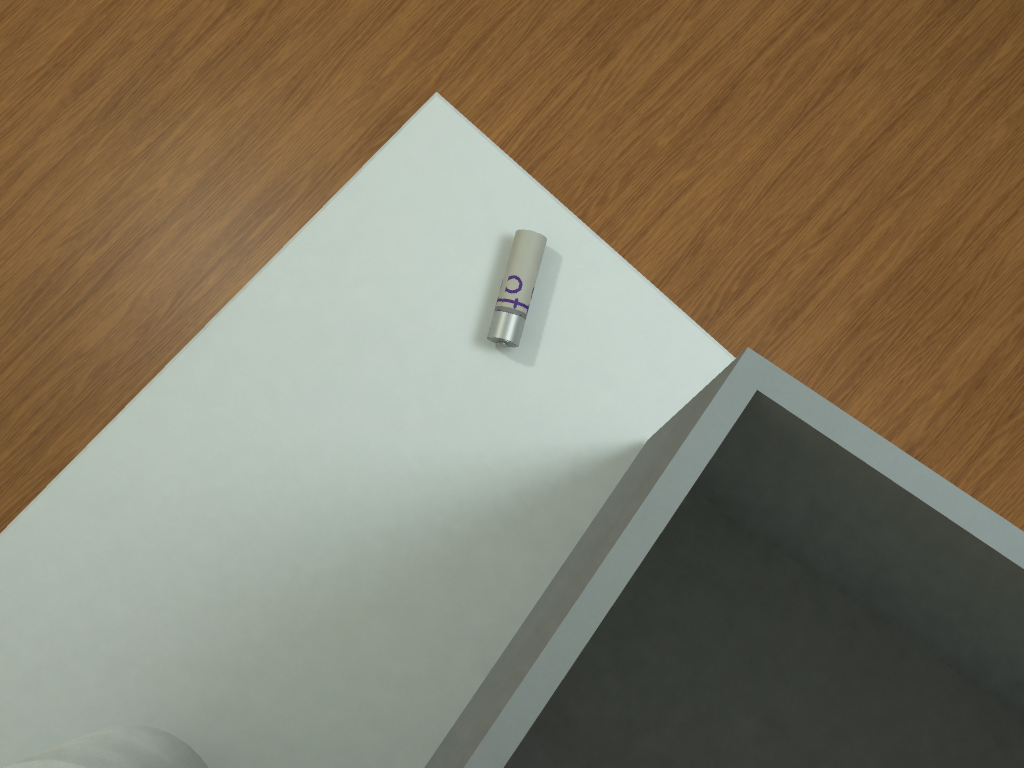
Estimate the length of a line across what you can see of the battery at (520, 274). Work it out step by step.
Physical span: about 5.2 cm
Edges: (502, 345), (532, 231)
Span in the image = sqrt((532 - 502)^2 + (345 - 231)^2) = 118 px
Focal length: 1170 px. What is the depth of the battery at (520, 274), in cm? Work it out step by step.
Depth = focal length * physical span / span in the image = 1170 * 5.2 / 118 = 51.6 cm
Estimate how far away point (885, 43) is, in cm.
120.3
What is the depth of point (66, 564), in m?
0.50
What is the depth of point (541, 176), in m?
1.18
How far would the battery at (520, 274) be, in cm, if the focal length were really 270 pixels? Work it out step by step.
Depth = focal length * physical span / span in the image = 270 * 5.2 / 118 = 11.9 cm
